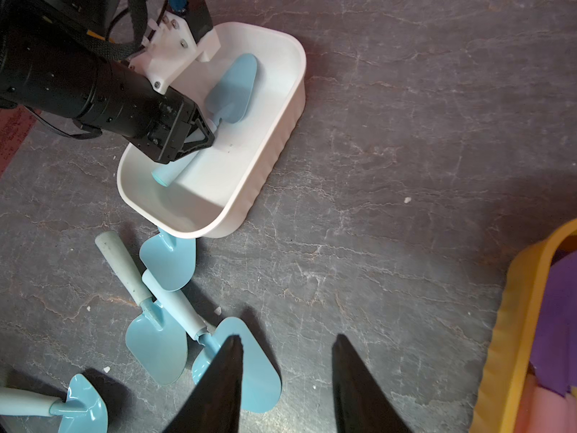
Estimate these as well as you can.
To get to the white storage box at [205, 203], what vertical direction in the photo does the yellow bucket at [510, 354] need to move in?
=> up
In the image, is the light blue shovel at [82, 412] down or up with respect to the white storage box at [205, 203]?
=> down
As pictured, are the gripper fingers to the right or the left of the white storage box at [205, 203]?
=> right
Going by the photo, to move the light blue shovel at [82, 412] to where the yellow bucket at [510, 354] is, would you go right or left?
=> right
versus the yellow bucket at [510, 354], is the white storage box at [205, 203] farther or closer in camera depth?
=> farther
